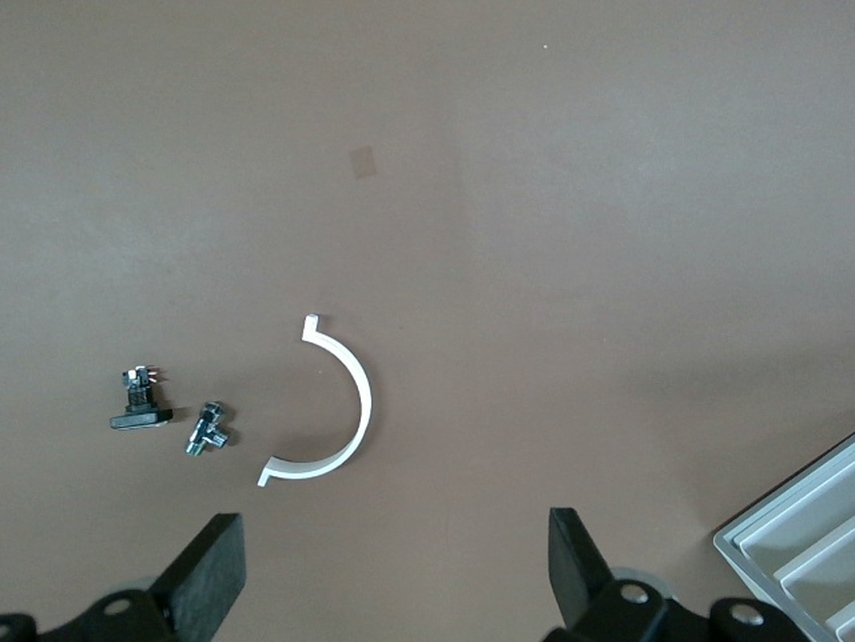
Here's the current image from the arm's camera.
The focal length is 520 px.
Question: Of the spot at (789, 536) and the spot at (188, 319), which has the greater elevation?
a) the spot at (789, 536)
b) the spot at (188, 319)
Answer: a)

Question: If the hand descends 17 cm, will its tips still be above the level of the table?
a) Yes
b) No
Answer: a)

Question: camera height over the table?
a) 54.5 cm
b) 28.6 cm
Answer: a)

